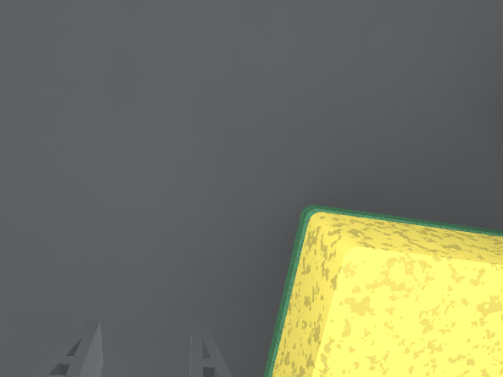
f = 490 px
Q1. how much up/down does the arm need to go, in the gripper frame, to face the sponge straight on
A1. up by 7 mm

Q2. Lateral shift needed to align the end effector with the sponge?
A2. right by 52 mm

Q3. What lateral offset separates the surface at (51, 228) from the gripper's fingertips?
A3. left by 26 mm

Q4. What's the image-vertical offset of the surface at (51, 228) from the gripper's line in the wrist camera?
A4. up by 18 mm

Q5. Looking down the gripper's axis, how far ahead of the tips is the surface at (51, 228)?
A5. 23 mm

